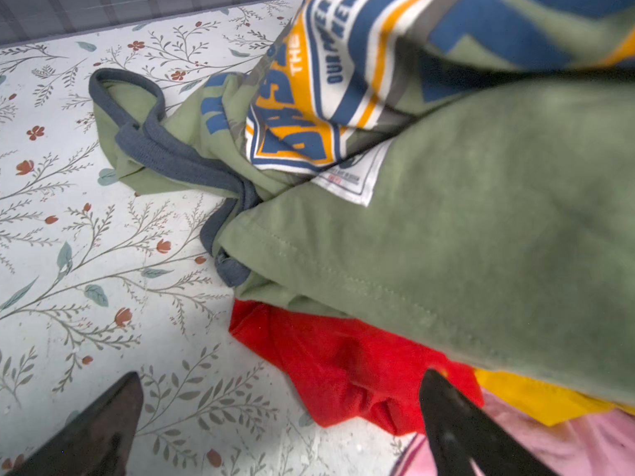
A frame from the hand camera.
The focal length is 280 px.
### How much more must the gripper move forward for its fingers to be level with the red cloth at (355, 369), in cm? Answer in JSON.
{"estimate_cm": 3.6}

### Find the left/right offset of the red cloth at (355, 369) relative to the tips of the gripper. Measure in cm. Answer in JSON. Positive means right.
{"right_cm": 4.0}

